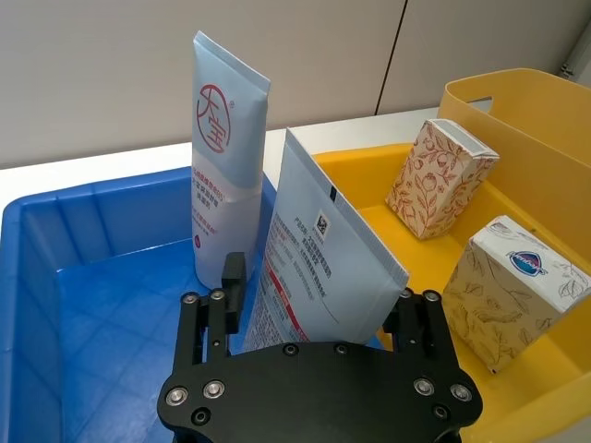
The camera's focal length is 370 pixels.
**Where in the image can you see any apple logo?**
I can't tell, because I don't see any apple logo.

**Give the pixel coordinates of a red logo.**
(214, 118)

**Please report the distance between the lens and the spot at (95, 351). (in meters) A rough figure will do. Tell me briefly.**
Looks like 0.24m.

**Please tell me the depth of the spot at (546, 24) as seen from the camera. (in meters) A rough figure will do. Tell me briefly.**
Maybe 0.62m.

